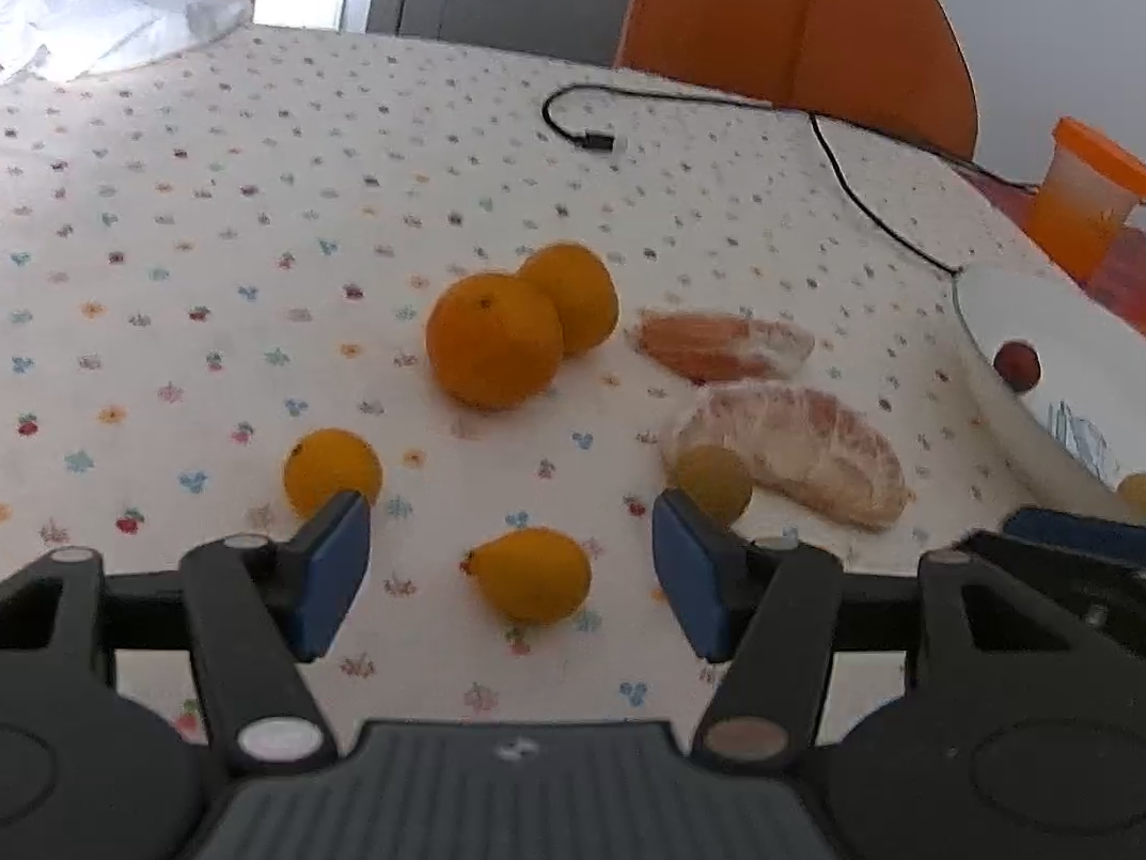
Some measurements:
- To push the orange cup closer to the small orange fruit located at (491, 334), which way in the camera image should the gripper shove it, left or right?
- left
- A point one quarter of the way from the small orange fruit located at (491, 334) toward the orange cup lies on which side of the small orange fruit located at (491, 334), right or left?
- right
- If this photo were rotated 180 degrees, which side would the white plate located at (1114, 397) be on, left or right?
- left
